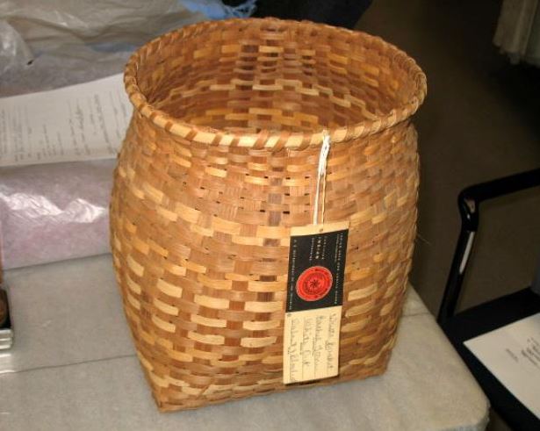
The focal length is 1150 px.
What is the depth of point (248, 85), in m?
1.287
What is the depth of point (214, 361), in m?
1.109
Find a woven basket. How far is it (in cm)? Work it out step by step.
Location: (253, 197)
Endpoints: (195, 405), (313, 24)
Apparent span = sqrt((313 - 195)^2 + (405 - 24)^2) = 399 px
Real span ≈ 38.0 cm
Depth = focal length * real span / apparent span = 1150 * 38.0 / 399 = 109.5 cm
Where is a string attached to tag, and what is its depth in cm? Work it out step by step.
Location: (321, 177)
Endpoints: (316, 224), (326, 131)
Apparent span = sqrt((326 - 316)^2 + (224 - 131)^2) = 94 px
Real span ≈ 8.2 cm
Depth = focal length * real span / apparent span = 1150 * 8.2 / 94 = 100.3 cm
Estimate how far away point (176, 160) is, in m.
1.035
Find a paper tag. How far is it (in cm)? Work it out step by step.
Location: (314, 302)
Endpoints: (306, 381), (321, 225)
Apparent span = sqrt((321 - 306)^2 + (381 - 225)^2) = 157 px
Real span ≈ 14.7 cm
Depth = focal length * real span / apparent span = 1150 * 14.7 / 157 = 107.7 cm
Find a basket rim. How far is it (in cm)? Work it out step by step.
Location: (271, 136)
Endpoints: (126, 91), (421, 102)
Apparent span = sqrt((421 - 126)^2 + (102 - 91)^2) = 295 px
Real span ≈ 25.6 cm
Depth = focal length * real span / apparent span = 1150 * 25.6 / 295 = 99.8 cm
